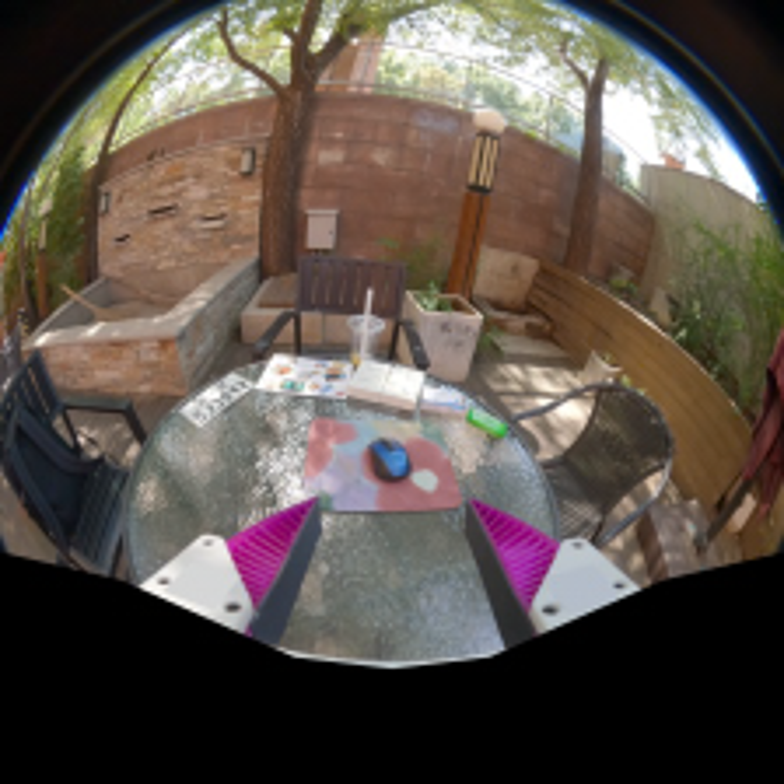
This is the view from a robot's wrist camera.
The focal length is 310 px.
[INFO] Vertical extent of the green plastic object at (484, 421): 2.1 centimetres
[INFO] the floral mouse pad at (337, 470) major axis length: 25.3 centimetres
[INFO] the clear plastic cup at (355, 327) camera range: 70.2 centimetres
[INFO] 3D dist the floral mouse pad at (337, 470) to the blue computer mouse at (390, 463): 8.9 centimetres
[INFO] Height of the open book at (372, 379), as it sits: 3.1 centimetres
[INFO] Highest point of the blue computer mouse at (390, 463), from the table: 3.6 centimetres
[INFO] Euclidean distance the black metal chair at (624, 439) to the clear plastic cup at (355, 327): 96.7 centimetres
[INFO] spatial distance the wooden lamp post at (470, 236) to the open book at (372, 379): 189.8 centimetres
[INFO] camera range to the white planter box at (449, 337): 193.2 centimetres
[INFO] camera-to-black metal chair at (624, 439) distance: 83.4 centimetres
